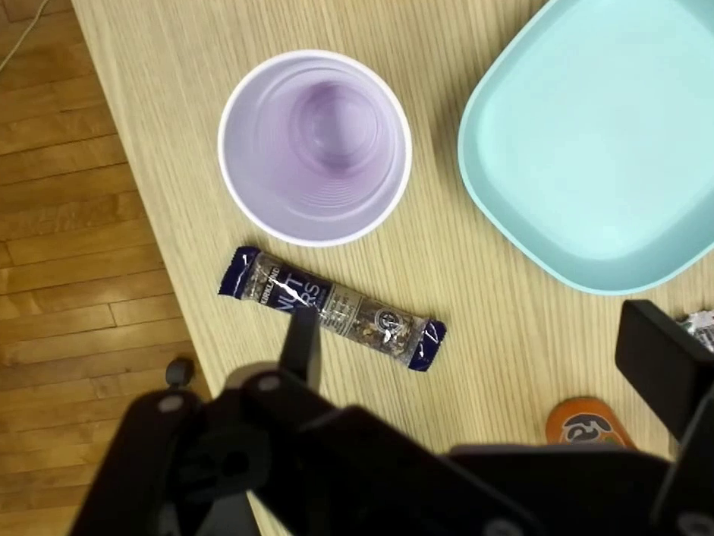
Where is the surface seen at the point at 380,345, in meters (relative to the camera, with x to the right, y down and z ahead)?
(0.017, 0.056, 0.406)

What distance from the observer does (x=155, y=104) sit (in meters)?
0.384

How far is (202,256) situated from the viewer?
42.1 cm

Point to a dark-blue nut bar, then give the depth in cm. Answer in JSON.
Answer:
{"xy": [368, 323], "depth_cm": 40.4}

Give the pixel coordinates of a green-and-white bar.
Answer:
[709,330]

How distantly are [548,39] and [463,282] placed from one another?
0.171m

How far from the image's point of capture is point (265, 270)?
1.316 ft

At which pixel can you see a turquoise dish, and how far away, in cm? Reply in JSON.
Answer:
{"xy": [618, 132], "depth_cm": 36.8}

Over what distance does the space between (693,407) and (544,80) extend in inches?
11.20

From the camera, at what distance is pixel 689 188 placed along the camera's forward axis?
1.232 ft

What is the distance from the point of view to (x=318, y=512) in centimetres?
10.0

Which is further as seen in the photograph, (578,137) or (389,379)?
(389,379)

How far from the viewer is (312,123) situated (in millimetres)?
377

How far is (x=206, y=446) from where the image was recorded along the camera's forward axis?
11.0 centimetres

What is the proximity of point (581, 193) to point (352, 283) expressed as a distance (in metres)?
0.174

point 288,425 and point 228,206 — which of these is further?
point 228,206

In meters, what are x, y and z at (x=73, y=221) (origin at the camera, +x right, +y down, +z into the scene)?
(-0.600, -0.099, 1.189)

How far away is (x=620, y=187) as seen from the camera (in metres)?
0.379

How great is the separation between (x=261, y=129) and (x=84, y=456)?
1372 mm

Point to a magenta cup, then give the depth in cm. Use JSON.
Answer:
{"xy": [315, 148], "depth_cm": 38.3}

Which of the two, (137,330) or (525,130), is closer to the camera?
(525,130)
